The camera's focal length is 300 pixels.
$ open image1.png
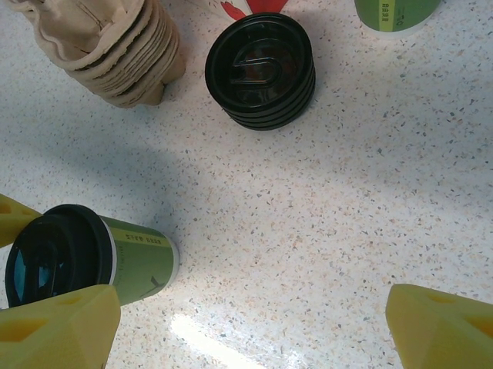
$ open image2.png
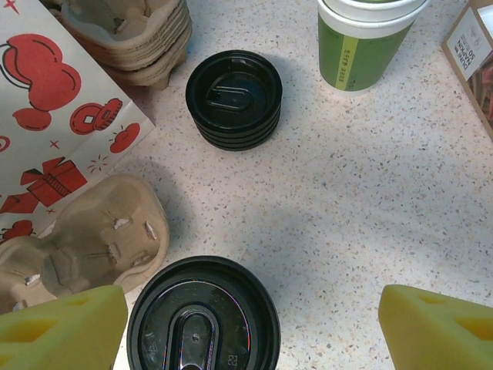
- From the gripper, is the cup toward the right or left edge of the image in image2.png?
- Right
